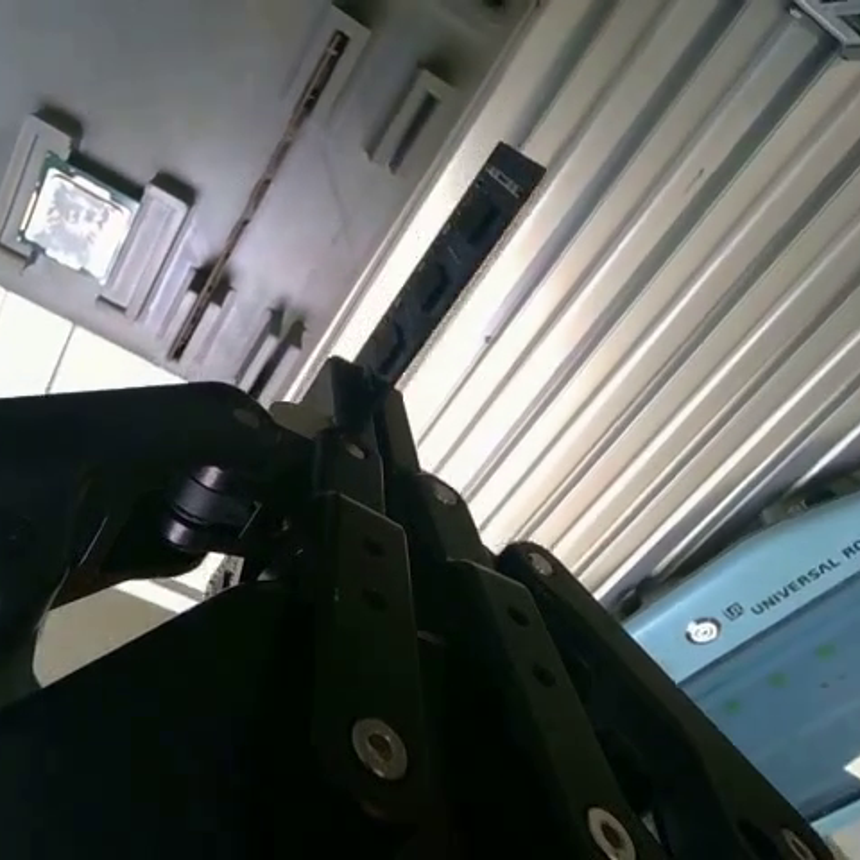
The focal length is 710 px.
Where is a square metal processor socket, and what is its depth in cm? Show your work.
Pixel: (77, 223)
Edge pixels: (35, 199), (123, 243)
Size in the image = sqrt((123 - 35)**2 + (243 - 199)**2) = 98 px
Real size ~ 3.6 cm
Distance from the camera = focal length * real size / size in the image = 710 * 3.6 / 98 = 26.1 cm
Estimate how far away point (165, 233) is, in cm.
27.4
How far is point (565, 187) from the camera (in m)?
0.281
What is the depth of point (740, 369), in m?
0.318
